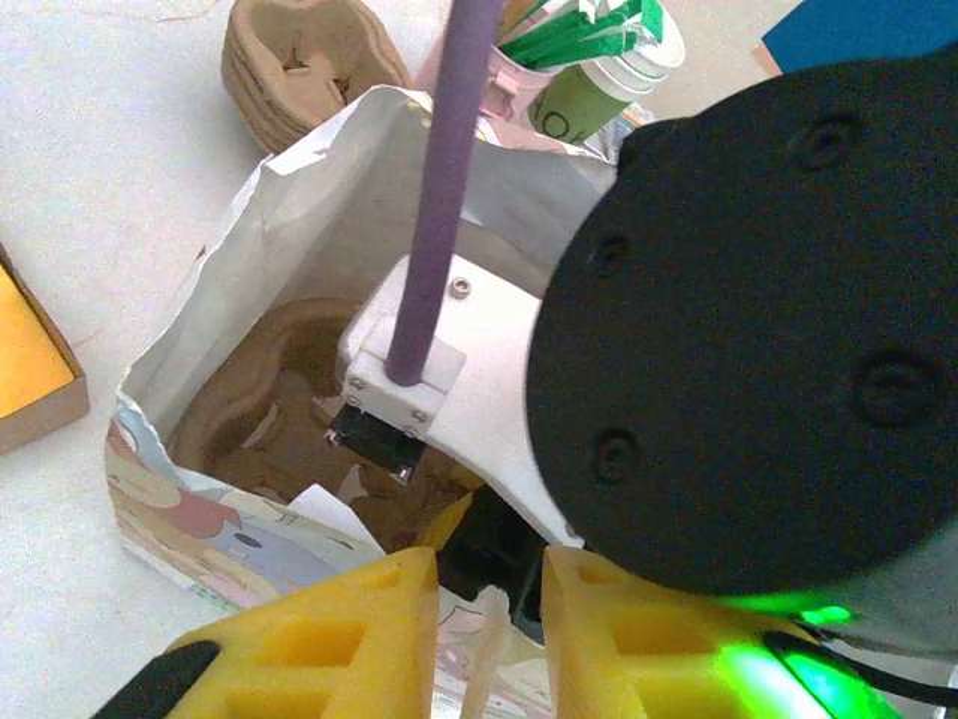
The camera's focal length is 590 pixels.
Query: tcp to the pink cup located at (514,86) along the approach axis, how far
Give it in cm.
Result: About 40.8 cm along the axis.
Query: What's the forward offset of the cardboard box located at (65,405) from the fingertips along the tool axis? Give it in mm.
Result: Looks like 169 mm.
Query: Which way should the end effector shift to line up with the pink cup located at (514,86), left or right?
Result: Should be right.
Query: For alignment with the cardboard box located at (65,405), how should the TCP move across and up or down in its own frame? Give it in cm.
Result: It's 19.9 cm left and 6.7 cm down.
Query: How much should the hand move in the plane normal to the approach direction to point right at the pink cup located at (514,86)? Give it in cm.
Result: Move the gripper 2.1 cm right and 6.6 cm up.
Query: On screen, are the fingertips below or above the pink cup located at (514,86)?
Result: In the photo, the fingertips are below the pink cup located at (514,86).
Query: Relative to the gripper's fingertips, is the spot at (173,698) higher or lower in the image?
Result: In the image, the spot at (173,698) appears lower than the gripper's fingertips.
